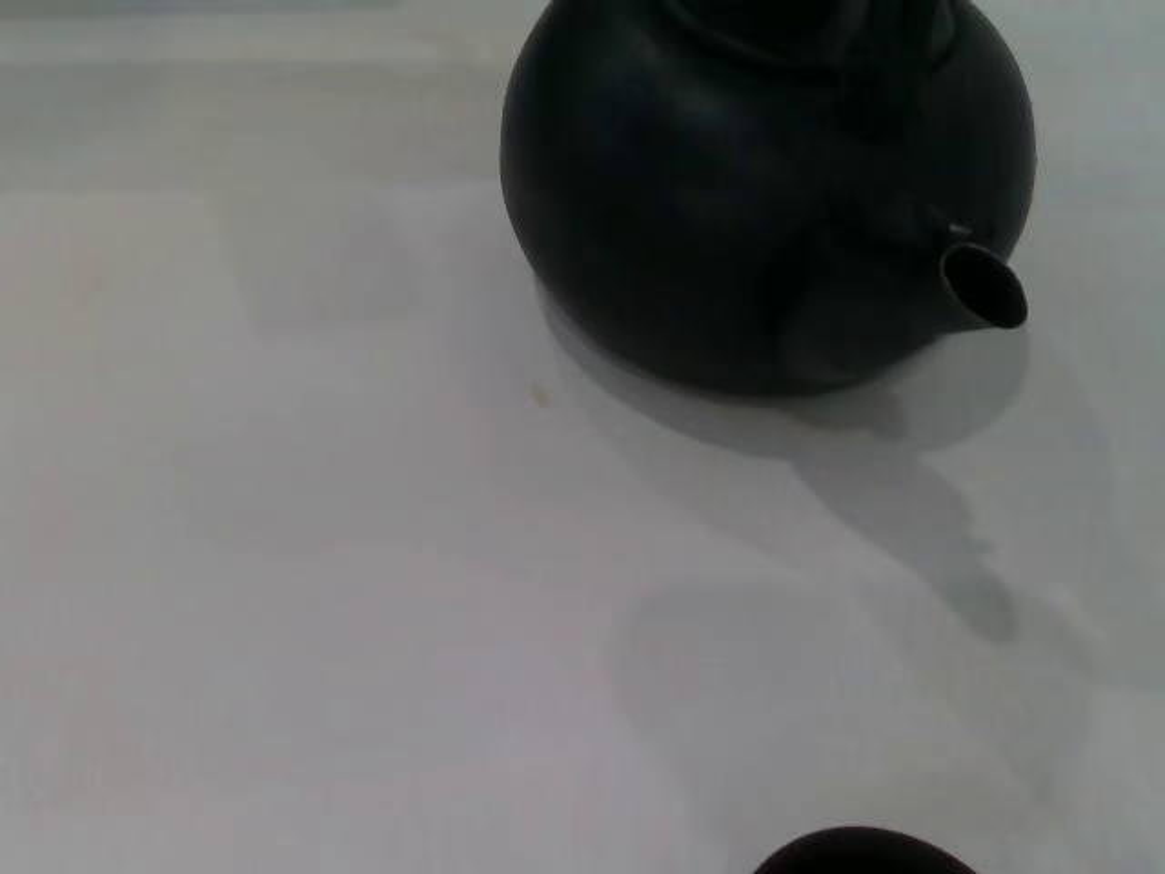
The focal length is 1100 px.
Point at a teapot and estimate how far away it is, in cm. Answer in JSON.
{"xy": [770, 195], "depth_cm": 22.5}
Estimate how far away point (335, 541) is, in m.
0.24
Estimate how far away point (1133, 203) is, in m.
0.36
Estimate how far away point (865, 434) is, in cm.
27.8
